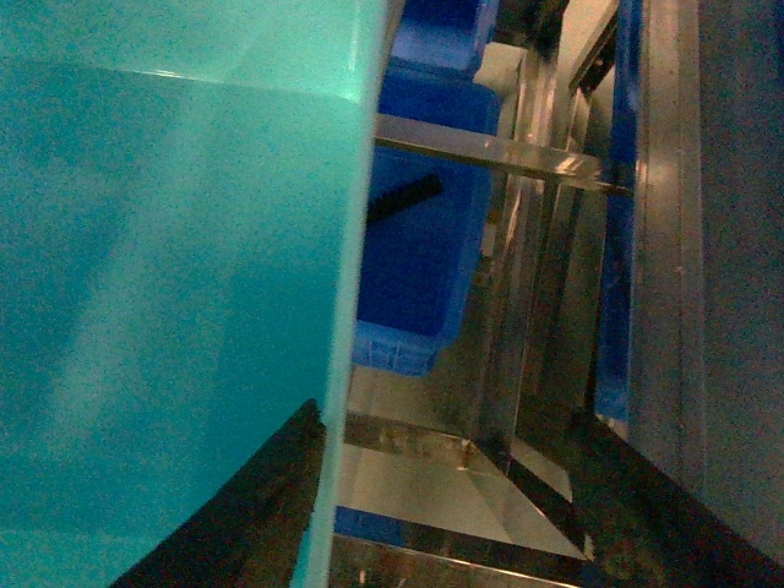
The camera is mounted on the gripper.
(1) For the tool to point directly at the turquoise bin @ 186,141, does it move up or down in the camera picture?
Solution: It's up.
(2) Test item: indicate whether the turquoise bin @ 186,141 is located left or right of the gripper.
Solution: Left, as far as I can tell.
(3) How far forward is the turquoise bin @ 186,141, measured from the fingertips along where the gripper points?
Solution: 117 mm.
